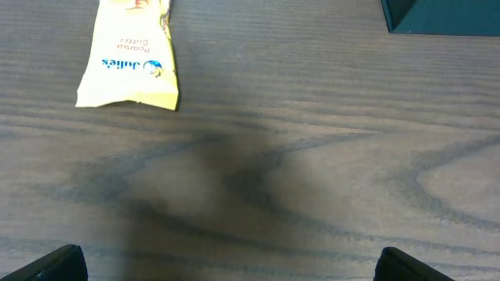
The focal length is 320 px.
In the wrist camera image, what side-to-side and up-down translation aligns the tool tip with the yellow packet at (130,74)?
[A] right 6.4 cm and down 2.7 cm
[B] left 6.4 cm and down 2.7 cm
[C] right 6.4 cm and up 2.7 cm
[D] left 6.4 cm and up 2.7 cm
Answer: D
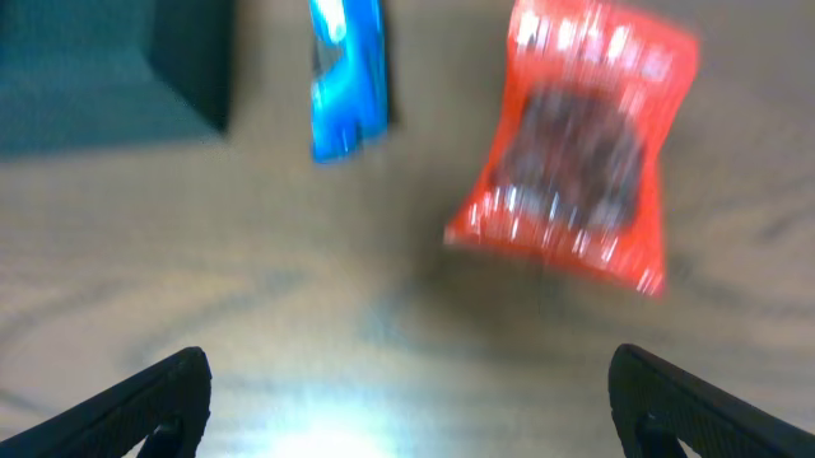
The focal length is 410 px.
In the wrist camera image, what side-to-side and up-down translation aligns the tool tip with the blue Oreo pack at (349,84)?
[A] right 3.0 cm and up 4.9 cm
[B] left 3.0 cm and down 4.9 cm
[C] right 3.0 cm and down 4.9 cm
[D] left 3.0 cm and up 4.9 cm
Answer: D
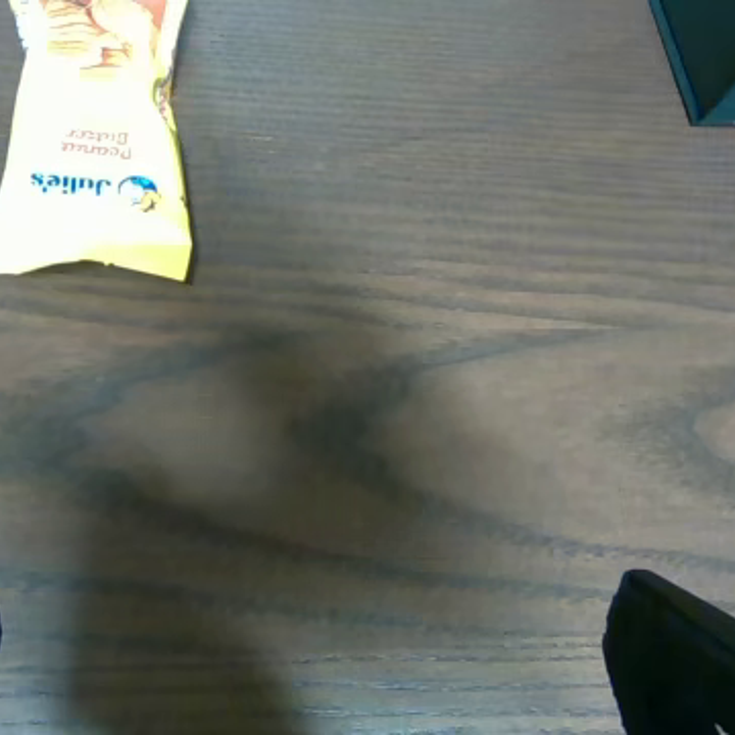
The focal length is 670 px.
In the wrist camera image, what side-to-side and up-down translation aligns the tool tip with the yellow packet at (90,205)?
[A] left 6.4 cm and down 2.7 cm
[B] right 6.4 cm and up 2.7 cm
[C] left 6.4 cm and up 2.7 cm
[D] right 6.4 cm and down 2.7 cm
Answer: C
